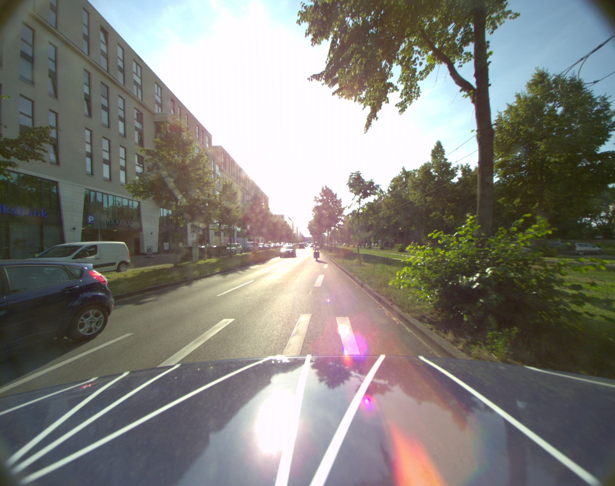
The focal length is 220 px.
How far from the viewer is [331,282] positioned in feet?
30.8

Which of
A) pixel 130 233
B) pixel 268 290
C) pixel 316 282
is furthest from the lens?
pixel 130 233

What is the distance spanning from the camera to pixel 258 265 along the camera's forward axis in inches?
693

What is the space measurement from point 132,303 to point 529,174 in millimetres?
21166

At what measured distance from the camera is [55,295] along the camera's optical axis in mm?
3464

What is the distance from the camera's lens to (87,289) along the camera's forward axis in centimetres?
395

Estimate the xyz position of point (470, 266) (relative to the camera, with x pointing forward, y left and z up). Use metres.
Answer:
(3.63, -2.75, -0.40)

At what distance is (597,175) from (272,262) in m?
21.9

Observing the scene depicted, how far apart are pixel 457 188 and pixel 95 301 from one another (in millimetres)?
25683

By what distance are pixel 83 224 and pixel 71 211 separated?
5.06 feet

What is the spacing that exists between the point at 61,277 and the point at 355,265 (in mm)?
11787

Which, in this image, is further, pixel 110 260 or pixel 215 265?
pixel 215 265

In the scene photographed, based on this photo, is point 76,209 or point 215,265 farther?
point 76,209

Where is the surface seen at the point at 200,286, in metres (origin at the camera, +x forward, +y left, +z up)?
(9.55, 4.66, -1.91)

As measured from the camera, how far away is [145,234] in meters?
28.9

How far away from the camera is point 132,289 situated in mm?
8172

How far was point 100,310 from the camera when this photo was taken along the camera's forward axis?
396 cm

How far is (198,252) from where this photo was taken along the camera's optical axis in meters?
20.0

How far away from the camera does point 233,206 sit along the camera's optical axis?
23962 millimetres

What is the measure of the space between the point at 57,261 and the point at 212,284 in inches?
249

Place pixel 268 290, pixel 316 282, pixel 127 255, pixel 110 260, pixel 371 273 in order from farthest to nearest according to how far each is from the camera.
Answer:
pixel 127 255
pixel 110 260
pixel 371 273
pixel 316 282
pixel 268 290

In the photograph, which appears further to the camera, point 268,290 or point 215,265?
point 215,265

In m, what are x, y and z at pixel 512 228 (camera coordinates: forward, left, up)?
(70.22, -66.60, 4.70)
